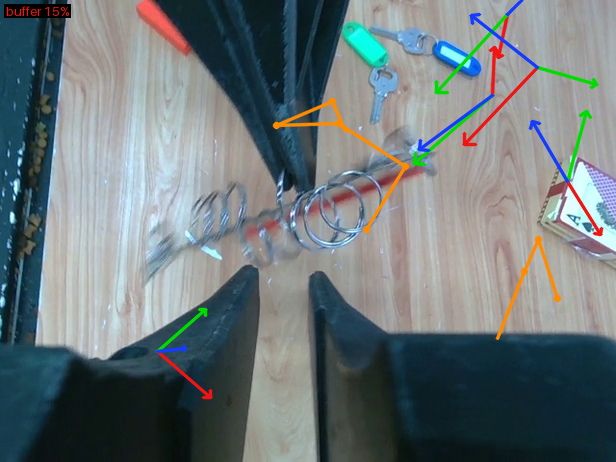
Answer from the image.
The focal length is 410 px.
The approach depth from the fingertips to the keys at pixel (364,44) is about 0.269 m.
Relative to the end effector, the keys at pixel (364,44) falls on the right.
